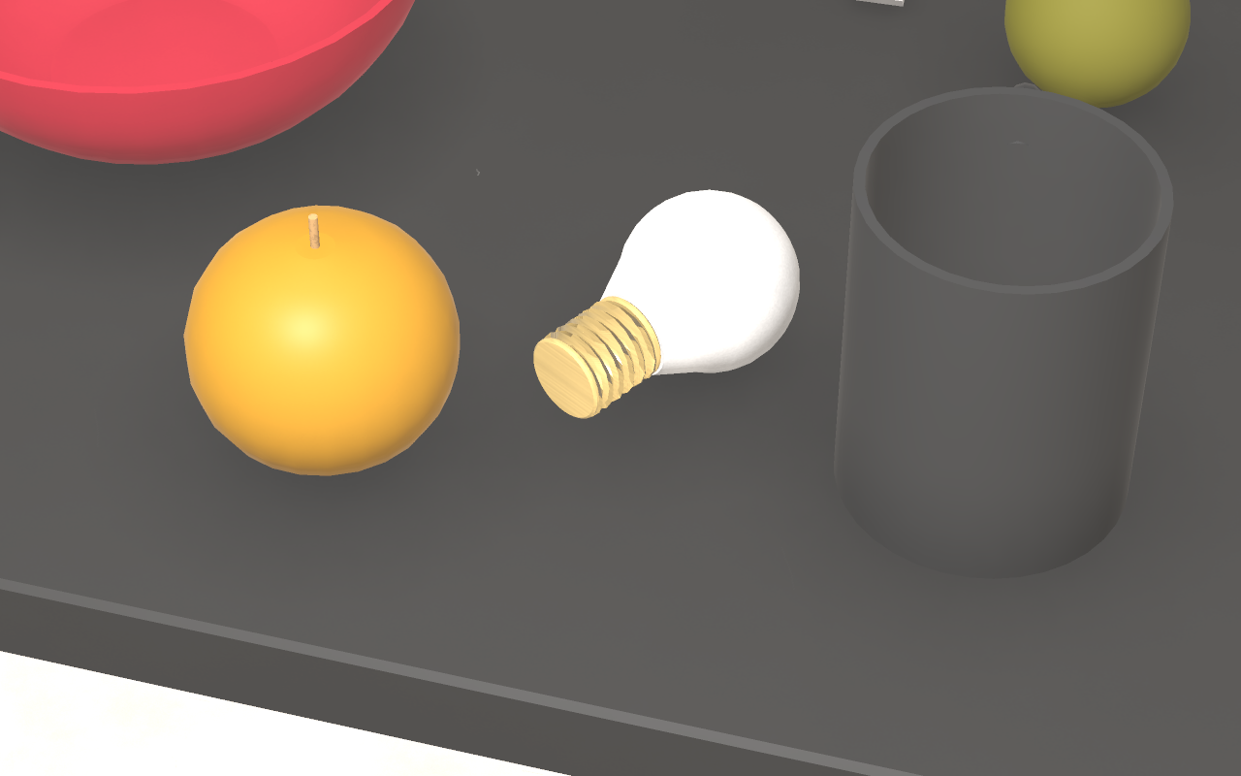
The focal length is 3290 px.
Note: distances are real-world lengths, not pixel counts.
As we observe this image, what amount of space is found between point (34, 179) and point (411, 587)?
0.679ft

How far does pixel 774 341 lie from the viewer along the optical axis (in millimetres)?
922

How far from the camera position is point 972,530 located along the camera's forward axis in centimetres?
86.9

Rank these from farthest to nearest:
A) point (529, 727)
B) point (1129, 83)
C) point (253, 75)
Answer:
point (1129, 83)
point (253, 75)
point (529, 727)

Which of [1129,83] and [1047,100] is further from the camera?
[1129,83]

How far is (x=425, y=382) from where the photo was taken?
0.88 meters

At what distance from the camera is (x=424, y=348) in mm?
874

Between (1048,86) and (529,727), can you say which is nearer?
(529,727)

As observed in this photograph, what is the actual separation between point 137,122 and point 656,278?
0.521ft

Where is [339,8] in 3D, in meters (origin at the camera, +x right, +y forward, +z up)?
(-0.089, 1.039, 0.120)

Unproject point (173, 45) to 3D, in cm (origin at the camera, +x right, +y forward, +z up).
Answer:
(-14.1, 103.9, 10.8)

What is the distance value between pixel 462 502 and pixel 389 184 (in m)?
0.14

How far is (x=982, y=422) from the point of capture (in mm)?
841

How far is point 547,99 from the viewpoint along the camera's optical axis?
1027mm

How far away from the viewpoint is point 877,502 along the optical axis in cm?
88.1

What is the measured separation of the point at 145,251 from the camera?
975 millimetres

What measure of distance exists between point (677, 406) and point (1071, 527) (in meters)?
0.12

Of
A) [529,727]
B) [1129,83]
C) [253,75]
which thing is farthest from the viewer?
[1129,83]

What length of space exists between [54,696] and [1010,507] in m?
1.11

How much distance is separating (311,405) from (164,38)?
0.726 feet

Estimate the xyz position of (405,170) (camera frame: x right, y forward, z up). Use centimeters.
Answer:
(-6.5, 100.2, 6.6)

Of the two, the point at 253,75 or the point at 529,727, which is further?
the point at 253,75

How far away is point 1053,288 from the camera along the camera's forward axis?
0.81 m
